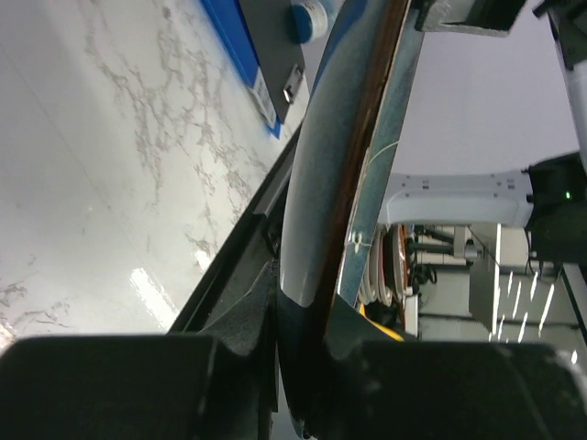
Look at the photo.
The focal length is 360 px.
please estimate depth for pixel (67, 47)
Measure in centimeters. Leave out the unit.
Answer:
23.3
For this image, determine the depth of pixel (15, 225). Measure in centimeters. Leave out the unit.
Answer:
20.4
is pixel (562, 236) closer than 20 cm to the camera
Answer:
No.
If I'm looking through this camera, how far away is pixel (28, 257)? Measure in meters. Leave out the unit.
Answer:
0.211
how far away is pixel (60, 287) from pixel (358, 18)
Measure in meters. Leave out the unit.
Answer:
0.242
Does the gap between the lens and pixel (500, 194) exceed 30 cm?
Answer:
Yes.
